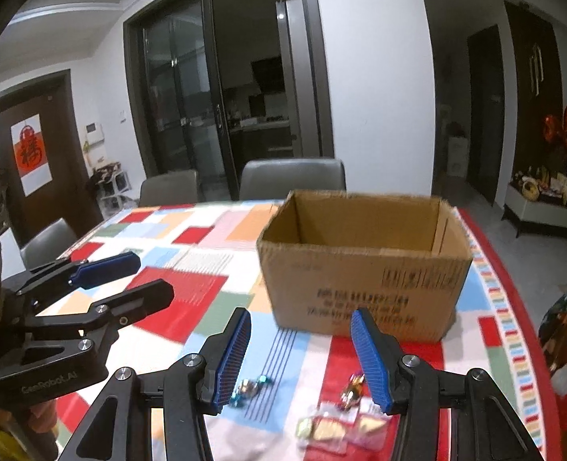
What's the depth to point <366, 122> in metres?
1.21
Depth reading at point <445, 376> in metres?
0.06
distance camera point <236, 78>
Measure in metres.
3.21
